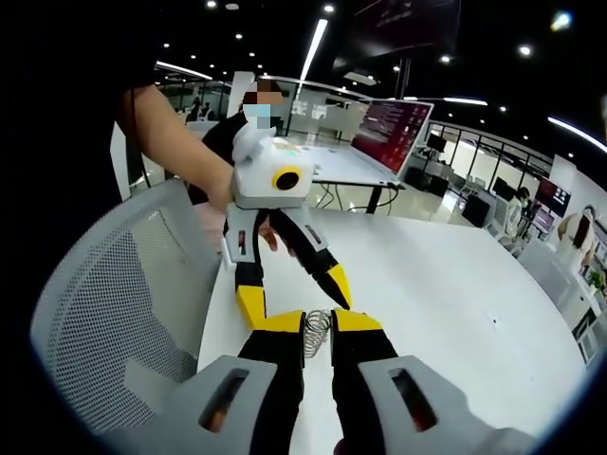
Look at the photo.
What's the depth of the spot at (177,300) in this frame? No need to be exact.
22 centimetres
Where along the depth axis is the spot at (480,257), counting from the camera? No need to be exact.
55 centimetres
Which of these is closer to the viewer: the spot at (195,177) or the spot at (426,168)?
the spot at (195,177)
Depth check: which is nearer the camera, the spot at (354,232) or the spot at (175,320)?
the spot at (175,320)
